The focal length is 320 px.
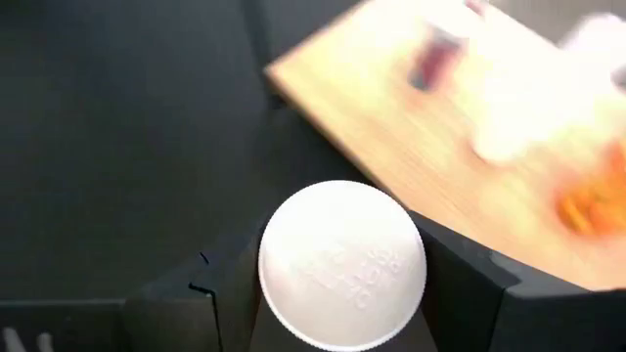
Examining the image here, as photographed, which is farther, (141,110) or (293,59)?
(141,110)

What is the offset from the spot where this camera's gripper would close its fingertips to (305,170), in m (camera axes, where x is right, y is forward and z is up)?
(-0.016, 0.166, 0.023)

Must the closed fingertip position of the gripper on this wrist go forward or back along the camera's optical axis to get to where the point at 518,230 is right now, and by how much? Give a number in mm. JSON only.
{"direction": "forward", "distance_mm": 98}

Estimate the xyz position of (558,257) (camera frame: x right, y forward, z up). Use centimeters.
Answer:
(15.6, 20.0, -5.2)

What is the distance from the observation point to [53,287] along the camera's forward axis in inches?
9.52

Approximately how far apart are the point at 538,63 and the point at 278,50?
23.2 centimetres

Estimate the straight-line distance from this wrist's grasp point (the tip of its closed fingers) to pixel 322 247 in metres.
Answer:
0.027

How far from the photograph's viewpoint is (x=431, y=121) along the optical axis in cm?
23.7

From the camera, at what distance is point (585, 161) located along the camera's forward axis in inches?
8.76

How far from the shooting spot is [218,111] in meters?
0.299

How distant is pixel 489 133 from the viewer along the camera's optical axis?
0.210m

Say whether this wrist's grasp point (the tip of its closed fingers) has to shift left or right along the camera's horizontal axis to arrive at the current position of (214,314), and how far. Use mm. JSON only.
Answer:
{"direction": "left", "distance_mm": 29}

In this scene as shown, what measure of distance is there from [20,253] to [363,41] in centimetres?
32.8

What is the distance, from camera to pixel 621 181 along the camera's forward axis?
209 millimetres

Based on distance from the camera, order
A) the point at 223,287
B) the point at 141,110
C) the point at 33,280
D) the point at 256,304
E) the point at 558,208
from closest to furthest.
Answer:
the point at 223,287 → the point at 256,304 → the point at 558,208 → the point at 33,280 → the point at 141,110

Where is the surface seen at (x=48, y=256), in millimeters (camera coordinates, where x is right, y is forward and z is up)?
(-210, 251, -65)

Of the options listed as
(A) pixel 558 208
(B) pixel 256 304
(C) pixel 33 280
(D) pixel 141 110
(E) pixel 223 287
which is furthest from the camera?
(D) pixel 141 110

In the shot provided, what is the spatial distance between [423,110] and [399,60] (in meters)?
0.050

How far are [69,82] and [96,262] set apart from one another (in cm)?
18.9

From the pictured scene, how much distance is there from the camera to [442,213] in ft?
0.696

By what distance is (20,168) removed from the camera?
280 mm

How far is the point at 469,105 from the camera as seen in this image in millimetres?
242

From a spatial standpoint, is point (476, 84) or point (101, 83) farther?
point (101, 83)

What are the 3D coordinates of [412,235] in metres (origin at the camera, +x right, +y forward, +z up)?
(0.027, 0.085, -0.016)

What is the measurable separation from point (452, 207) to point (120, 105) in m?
0.306

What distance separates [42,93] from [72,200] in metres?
0.127

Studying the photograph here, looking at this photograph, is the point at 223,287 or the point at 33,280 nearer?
the point at 223,287
